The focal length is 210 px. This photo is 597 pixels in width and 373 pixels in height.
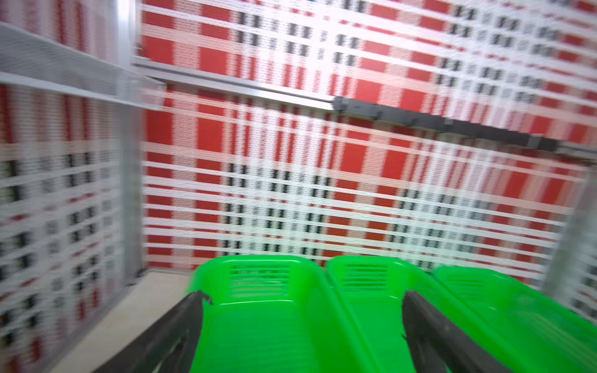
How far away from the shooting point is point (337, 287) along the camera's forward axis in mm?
433

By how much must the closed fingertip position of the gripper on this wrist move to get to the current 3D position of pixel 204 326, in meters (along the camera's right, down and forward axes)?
(-0.183, 0.196, 0.297)

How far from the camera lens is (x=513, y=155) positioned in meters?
0.57

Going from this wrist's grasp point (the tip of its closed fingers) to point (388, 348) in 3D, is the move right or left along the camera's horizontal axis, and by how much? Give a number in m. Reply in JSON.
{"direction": "right", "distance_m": 0.173}

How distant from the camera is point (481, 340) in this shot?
0.39 metres

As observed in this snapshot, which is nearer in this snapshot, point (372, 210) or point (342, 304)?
point (342, 304)

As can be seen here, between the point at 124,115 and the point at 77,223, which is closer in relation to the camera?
the point at 77,223

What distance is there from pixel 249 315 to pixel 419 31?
70.2 centimetres

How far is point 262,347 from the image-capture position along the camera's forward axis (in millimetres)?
386

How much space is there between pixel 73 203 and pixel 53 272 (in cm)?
11.3

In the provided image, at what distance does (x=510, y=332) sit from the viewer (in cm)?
51.5

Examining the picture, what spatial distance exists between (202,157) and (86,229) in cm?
25.5

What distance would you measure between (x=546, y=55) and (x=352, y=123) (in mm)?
492

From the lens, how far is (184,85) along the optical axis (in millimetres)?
476

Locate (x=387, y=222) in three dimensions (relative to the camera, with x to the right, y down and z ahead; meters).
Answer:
(0.245, 0.102, 0.609)

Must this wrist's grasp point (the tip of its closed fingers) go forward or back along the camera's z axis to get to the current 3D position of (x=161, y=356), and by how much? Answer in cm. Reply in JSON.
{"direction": "back", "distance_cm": 2.6}

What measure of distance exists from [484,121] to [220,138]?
26.39 inches

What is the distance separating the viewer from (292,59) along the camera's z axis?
48.1 centimetres

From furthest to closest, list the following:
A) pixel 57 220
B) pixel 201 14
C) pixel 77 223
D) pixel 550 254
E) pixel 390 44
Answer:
pixel 550 254
pixel 390 44
pixel 201 14
pixel 77 223
pixel 57 220

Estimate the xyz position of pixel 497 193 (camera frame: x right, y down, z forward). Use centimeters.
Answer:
(55.5, 2.4, 59.6)

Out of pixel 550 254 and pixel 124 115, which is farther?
pixel 550 254

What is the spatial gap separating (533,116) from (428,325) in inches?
29.70

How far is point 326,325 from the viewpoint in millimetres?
384

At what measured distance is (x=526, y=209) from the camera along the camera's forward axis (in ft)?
2.00

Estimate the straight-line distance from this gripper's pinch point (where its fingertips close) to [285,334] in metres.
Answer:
0.40

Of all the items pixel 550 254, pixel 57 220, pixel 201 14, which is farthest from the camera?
pixel 550 254

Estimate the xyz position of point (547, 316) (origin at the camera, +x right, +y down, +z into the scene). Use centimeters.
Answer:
(58.5, 29.6, 50.1)
